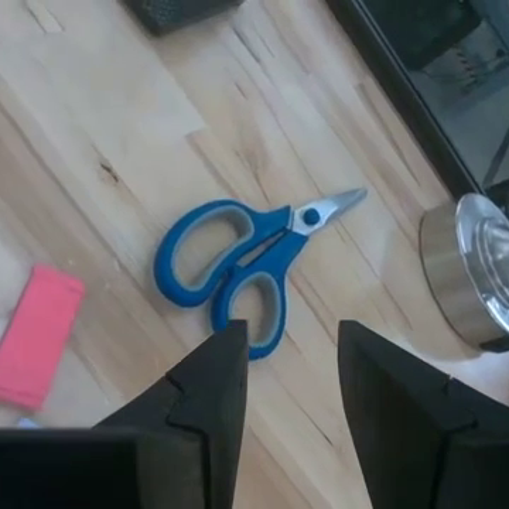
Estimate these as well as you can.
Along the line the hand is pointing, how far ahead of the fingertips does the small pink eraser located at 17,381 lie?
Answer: 1.2 in
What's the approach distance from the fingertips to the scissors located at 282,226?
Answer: 5.7 in
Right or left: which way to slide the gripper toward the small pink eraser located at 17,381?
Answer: left
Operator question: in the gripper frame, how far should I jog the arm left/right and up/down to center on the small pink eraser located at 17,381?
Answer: left: 3.4 in, down: 1.4 in
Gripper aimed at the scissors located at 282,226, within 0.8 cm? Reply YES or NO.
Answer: NO
